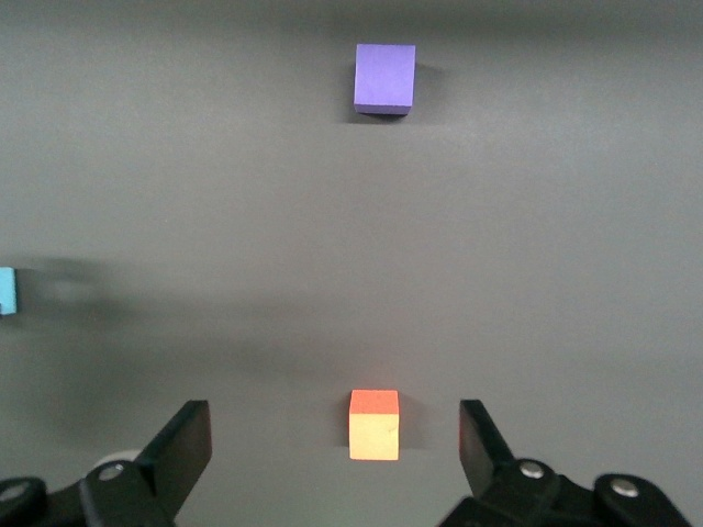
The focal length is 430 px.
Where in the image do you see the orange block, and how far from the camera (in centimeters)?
(376, 423), 50.8 centimeters

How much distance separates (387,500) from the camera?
597 mm

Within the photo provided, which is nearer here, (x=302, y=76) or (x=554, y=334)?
(x=302, y=76)

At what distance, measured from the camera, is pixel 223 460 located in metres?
0.599

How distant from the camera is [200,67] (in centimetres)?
50.0

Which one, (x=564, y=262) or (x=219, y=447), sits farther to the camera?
(x=219, y=447)

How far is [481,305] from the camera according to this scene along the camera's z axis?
53.7cm

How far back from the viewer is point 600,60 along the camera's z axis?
1.563 feet

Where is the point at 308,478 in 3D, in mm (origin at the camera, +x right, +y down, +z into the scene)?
(-65, 301, 597)

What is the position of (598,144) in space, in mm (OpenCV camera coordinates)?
(285, -141, 493)

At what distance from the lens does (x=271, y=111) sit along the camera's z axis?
0.506 m

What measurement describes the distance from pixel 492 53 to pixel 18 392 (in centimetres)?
77.0

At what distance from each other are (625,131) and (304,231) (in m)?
0.395

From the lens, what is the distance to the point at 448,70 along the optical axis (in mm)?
487

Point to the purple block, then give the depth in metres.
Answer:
(385, 77), 0.437 metres

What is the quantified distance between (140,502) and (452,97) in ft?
1.628

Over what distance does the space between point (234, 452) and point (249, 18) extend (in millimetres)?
563

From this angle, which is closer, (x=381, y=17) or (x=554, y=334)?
(x=381, y=17)

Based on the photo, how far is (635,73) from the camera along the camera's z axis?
47.7 cm
